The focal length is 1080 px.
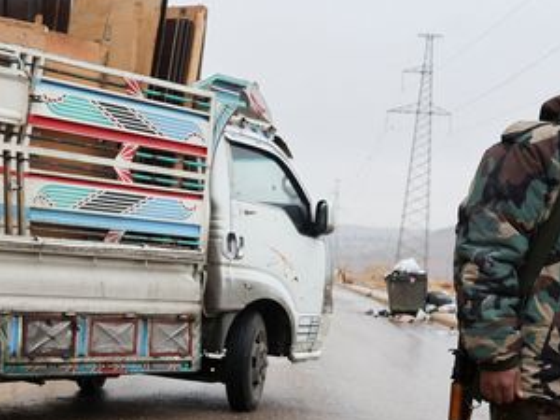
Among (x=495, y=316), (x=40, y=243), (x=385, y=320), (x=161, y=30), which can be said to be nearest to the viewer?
(x=495, y=316)

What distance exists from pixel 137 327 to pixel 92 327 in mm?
451

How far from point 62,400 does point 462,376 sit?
5.81m

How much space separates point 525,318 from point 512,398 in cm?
25

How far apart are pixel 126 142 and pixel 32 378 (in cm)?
174

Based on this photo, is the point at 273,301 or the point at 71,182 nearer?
the point at 71,182

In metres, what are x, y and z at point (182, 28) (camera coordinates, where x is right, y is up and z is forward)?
(-0.77, 1.40, 8.53)

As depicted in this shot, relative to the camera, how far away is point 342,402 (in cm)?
1012

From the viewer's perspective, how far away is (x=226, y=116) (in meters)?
8.48

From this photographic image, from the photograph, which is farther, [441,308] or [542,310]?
[441,308]

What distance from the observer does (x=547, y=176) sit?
3.34 meters

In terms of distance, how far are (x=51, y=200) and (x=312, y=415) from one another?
3.31 meters

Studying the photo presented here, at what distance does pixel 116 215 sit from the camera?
7.31 m

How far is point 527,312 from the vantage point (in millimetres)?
3317

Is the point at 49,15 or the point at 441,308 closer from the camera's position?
the point at 49,15

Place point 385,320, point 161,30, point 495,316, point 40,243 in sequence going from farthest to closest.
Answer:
1. point 385,320
2. point 161,30
3. point 40,243
4. point 495,316

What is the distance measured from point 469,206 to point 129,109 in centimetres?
439

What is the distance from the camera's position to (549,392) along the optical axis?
3.23 meters

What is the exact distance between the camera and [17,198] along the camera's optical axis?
669 cm

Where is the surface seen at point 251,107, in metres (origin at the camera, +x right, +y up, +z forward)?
(-0.25, 0.83, 8.94)

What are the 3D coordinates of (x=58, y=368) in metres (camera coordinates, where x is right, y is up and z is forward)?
(-1.46, -1.04, 6.95)

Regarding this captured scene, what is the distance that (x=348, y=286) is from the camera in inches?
2186

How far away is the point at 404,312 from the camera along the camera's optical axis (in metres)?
27.4
